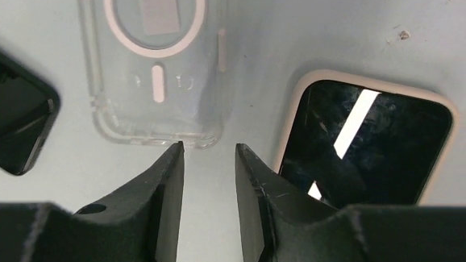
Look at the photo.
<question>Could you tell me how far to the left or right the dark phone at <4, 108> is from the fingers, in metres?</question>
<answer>left by 0.128 metres</answer>
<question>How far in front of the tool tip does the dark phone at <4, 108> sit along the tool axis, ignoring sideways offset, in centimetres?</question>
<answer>4.5 centimetres</answer>
